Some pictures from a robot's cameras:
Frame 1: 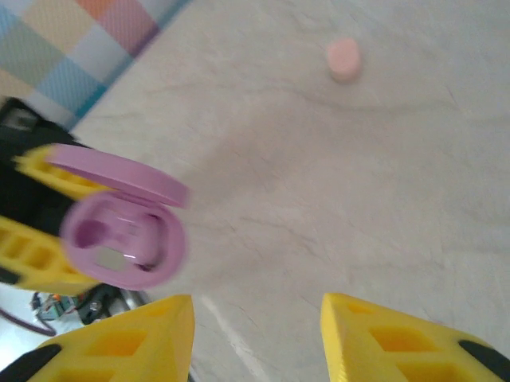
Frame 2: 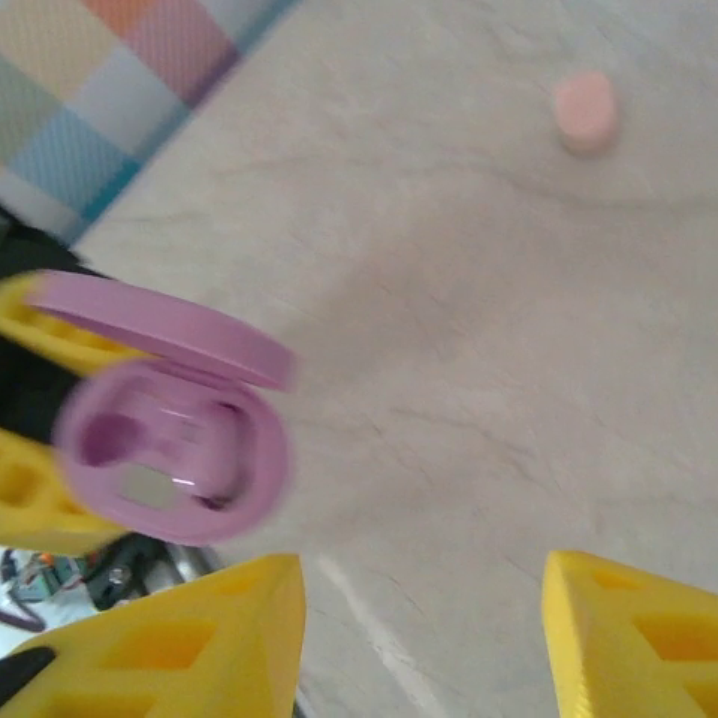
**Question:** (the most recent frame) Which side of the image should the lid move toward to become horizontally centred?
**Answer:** right

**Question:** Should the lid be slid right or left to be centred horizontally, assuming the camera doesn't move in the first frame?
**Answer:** right

